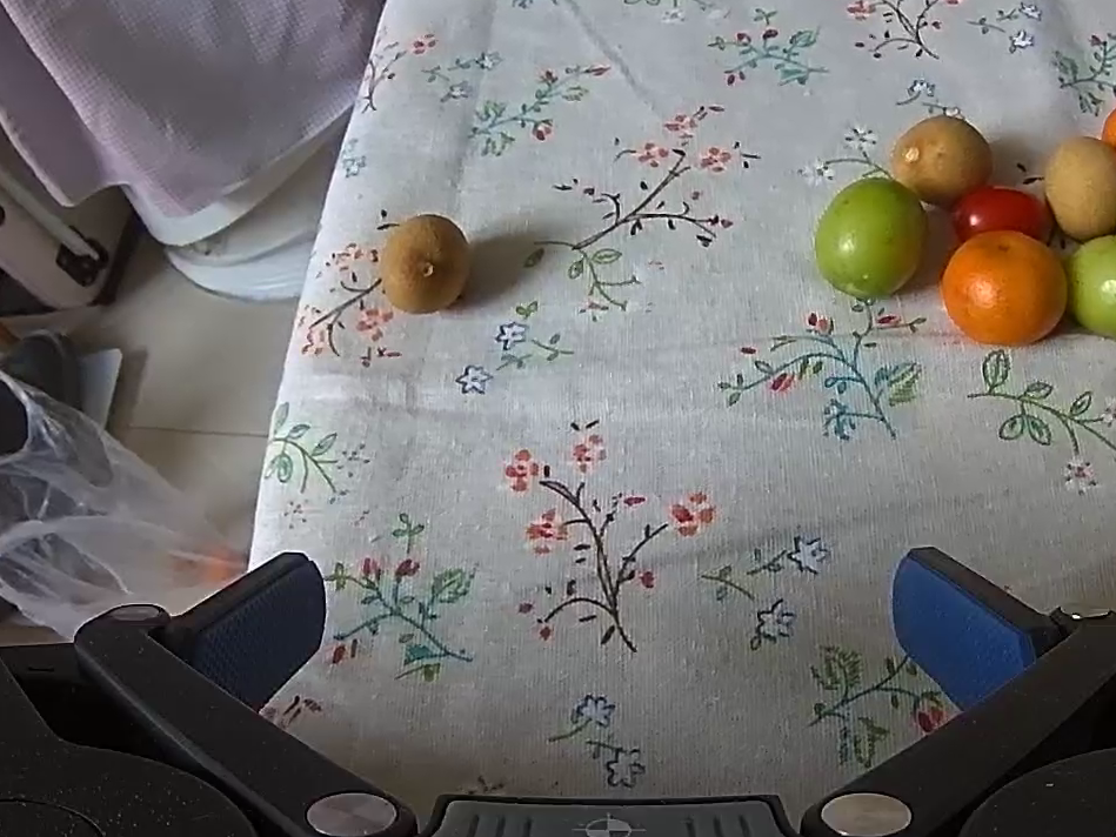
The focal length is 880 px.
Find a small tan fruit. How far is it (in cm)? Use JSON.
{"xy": [429, 254], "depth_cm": 24.6}
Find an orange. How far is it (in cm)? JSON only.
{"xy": [1004, 281], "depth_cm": 20.7}
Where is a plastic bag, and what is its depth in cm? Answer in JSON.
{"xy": [69, 524], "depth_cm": 42.6}
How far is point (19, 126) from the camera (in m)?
0.545
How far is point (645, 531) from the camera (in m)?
0.215
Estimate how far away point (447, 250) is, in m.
0.250
